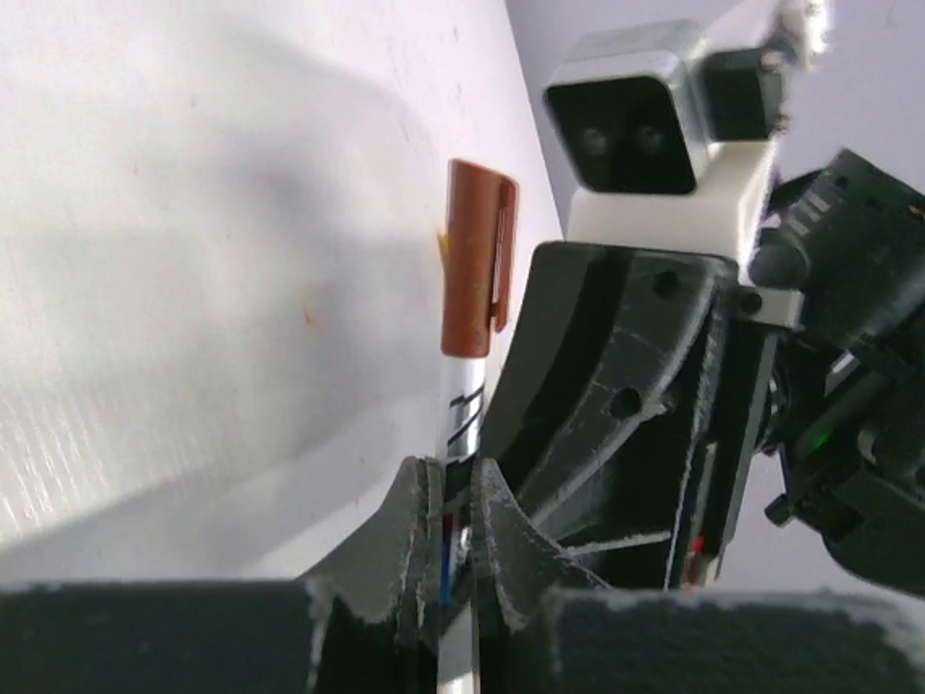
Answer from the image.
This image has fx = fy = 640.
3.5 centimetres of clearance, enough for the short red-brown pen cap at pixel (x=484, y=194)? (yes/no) Yes
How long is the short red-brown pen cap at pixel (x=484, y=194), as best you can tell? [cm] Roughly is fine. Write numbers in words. Four centimetres
